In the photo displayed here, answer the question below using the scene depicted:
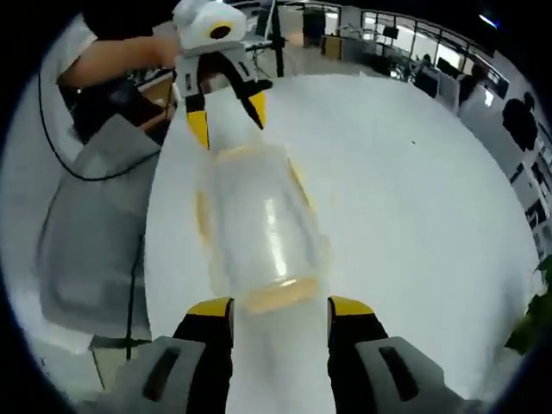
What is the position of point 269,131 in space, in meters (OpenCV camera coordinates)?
(-0.019, -0.170, 0.357)

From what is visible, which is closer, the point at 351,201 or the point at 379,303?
the point at 379,303

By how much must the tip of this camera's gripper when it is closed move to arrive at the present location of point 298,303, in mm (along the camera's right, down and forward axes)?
(12, 49, 63)

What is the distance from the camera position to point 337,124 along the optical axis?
0.364 meters

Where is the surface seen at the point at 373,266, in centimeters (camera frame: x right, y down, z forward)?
(12.0, 7.0, 20.4)

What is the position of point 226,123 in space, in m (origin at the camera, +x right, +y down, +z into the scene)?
(-0.126, -0.215, 0.392)

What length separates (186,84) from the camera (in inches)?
6.15

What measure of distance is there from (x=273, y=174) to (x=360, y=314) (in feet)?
0.816

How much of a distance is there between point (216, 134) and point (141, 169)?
192mm

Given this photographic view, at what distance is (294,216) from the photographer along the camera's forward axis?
9.84 inches

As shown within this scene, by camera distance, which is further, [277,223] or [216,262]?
[277,223]

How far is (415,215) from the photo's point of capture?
0.771 ft

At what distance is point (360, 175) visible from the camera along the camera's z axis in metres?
0.281

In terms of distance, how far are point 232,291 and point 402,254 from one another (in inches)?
9.08

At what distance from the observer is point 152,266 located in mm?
221

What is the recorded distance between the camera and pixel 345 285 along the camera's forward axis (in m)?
0.196

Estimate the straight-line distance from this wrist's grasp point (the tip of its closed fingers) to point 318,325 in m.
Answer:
0.093

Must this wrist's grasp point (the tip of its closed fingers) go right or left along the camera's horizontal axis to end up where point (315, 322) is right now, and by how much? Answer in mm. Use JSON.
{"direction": "right", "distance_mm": 30}

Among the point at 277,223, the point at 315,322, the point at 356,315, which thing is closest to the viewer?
the point at 356,315

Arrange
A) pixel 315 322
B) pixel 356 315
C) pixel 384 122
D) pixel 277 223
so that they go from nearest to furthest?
1. pixel 356 315
2. pixel 315 322
3. pixel 277 223
4. pixel 384 122

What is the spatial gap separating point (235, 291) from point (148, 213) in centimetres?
21.8

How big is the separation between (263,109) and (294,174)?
118mm

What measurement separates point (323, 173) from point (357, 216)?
0.090m

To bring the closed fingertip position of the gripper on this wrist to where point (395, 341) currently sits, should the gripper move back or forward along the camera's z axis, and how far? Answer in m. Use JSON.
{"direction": "back", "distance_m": 0.080}

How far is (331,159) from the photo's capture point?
302mm

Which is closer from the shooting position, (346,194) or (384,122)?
(346,194)

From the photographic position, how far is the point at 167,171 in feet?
1.063
